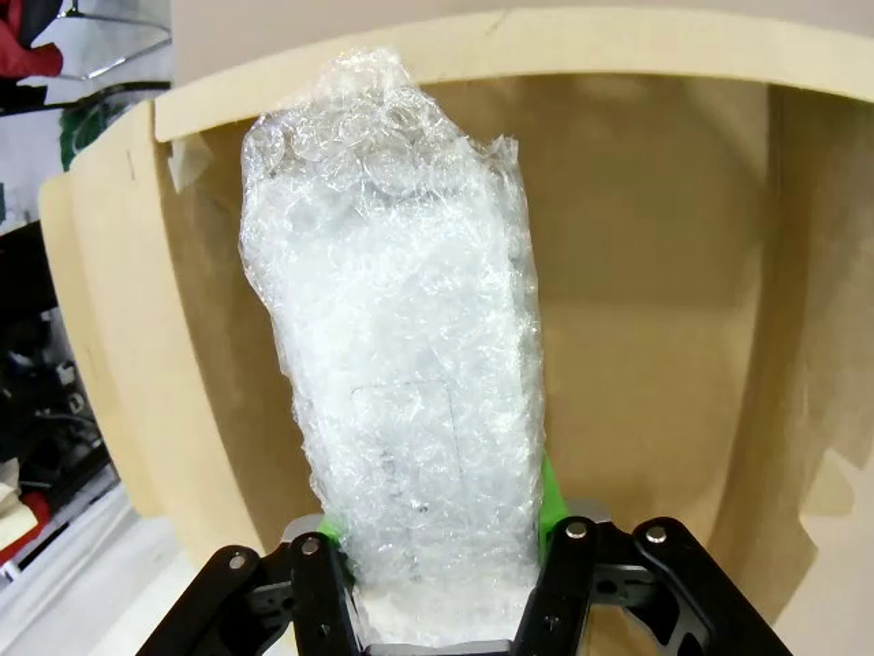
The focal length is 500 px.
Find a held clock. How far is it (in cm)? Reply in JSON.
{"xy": [398, 356], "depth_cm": 9.4}
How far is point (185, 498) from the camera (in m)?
0.194
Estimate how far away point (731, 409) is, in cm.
18.5
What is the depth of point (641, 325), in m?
0.184
